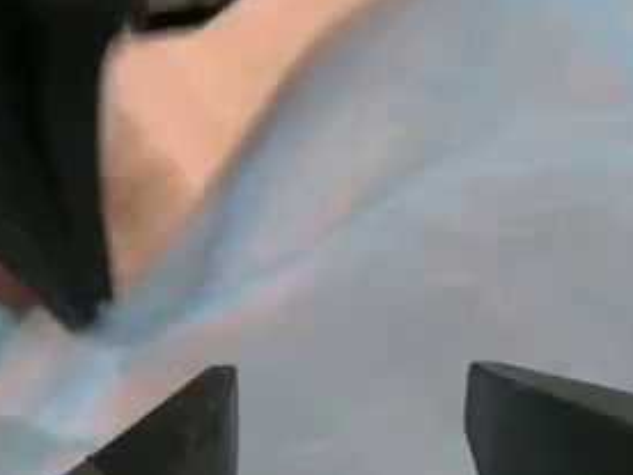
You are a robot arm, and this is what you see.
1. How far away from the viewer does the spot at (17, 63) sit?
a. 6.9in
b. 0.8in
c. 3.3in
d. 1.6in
a
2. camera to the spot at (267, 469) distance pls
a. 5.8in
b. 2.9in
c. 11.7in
c
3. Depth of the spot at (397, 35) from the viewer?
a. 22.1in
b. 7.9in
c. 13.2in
c
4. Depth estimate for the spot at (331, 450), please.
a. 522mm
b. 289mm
b
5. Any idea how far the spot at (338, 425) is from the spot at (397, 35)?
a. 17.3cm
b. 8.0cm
a
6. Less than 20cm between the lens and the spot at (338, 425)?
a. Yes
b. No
b
